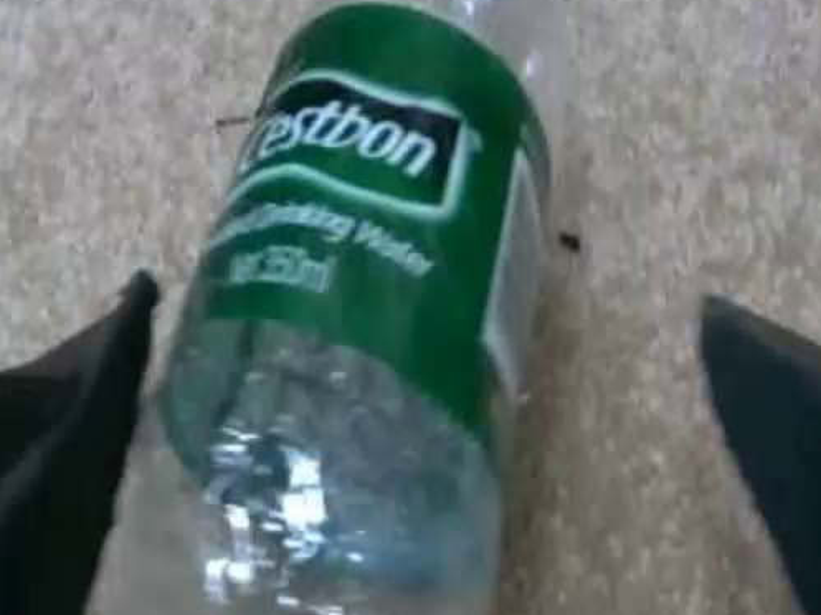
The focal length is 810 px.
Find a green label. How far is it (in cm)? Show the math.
Position in the image: (377, 228)
Edges: (348, 346), (475, 41)
Apparent size = √((475 − 348)² + (346 − 41)²) = 330 px
Actual size ≈ 5.4 cm
Depth = focal length × actual size / apparent size = 810 × 5.4 / 330 = 13.3 cm
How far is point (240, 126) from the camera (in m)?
0.21
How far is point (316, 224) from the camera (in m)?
0.12
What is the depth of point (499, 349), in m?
0.13
